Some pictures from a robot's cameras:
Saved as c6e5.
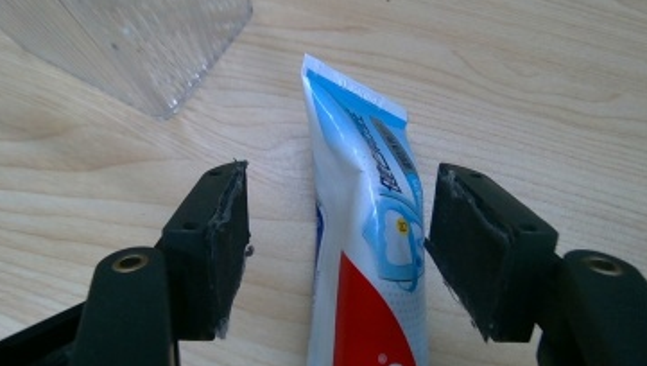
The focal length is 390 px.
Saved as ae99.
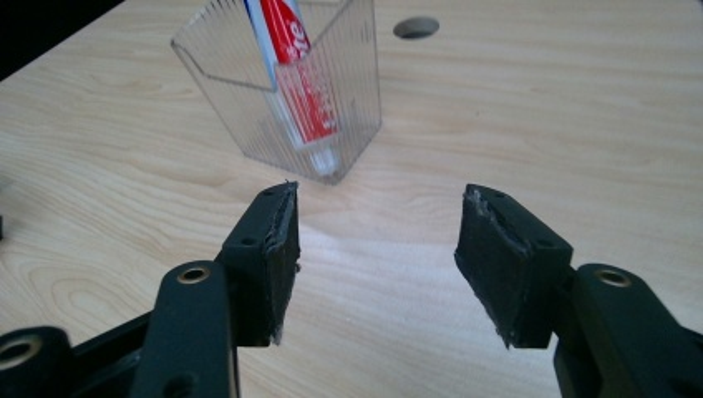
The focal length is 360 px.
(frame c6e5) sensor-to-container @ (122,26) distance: 5.1 inches
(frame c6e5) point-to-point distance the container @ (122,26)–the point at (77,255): 3.6 inches
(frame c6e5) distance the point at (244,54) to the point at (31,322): 5.8 inches
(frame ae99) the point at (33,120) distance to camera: 16.6 inches
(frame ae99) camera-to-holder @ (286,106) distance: 8.5 inches
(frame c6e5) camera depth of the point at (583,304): 2.4 inches
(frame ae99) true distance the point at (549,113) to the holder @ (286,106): 7.9 inches
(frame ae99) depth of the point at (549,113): 10.9 inches
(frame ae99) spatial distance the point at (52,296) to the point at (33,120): 11.1 inches
